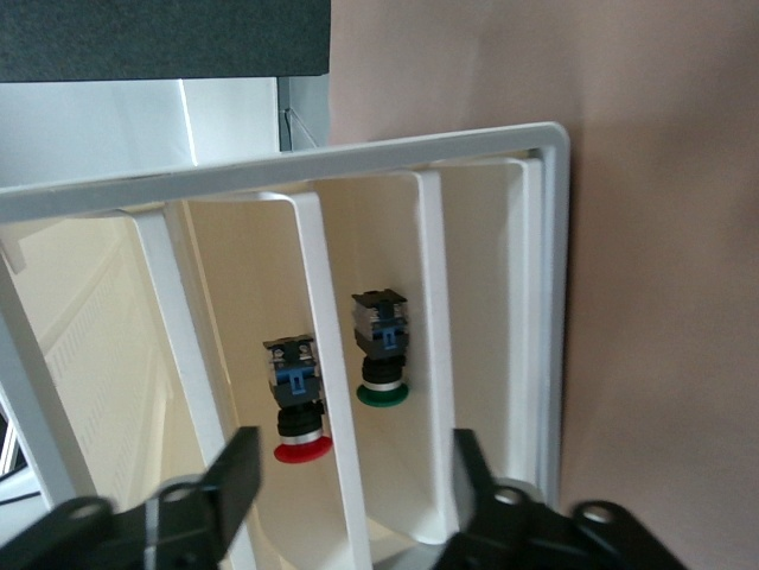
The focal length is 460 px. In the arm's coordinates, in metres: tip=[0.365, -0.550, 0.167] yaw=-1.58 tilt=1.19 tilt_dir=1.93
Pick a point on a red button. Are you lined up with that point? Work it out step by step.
Red button: pixel (297, 398)
Going straight down, the gripper lands at: (682, 351)
Error right in the picture ≈ -0.126 m
Error up in the picture ≈ -0.062 m
Picture right, in the arm's axes = (cos(yaw), sin(yaw)) = (cos(-1.58), sin(-1.58)) = (-0.009, -1.000)
Picture up, in the arm's axes = (-sin(yaw), cos(yaw)) = (1.000, -0.009)
Move = error right × picture right + error up × picture up = -0.126 × (-0.009, -1.000) + (-0.062) × (1.000, -0.009) = (-0.061, 0.127) m
New position = tip + move = (0.365, -0.550) + (-0.061, 0.127) = (0.304, -0.423) m
Distance to move = √((-0.061)² + 0.127²) = 0.141 m
Lined up (within 0.02 m)? 0.141 ≥ 0.02, so no
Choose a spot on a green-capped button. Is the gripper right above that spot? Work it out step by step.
Green-capped button: pixel (383, 349)
Going straight down, the gripper lands at: (682, 351)
Error right in the picture ≈ -0.130 m
Error up in the picture ≈ -0.044 m
Picture right, in the arm's axes = (cos(yaw), sin(yaw)) = (cos(-1.58), sin(-1.58)) = (-0.009, -1.000)
Picture up, in the arm's axes = (-sin(yaw), cos(yaw)) = (1.000, -0.009)
Move = error right × picture right + error up × picture up = -0.130 × (-0.009, -1.000) + (-0.044) × (1.000, -0.009) = (-0.043, 0.130) m
New position = tip + move = (0.365, -0.550) + (-0.043, 0.130) = (0.322, -0.420) m
Distance to move = √((-0.043)² + 0.130²) = 0.137 m
Lined up (within 0.02 m)? 0.137 ≥ 0.02, so no
